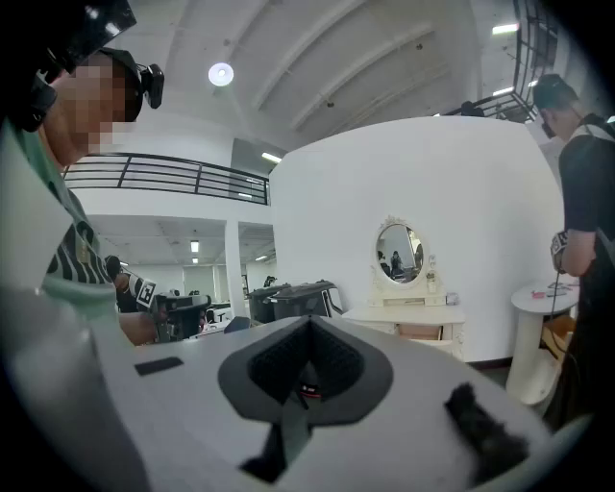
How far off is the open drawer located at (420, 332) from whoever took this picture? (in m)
0.787 m.

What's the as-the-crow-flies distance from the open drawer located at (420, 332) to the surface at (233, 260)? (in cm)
275.5 cm.

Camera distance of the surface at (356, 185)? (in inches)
63.5 in.

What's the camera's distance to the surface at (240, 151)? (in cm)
379.7 cm.

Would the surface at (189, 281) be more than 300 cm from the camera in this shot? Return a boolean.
True

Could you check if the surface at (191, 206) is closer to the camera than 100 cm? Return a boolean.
False

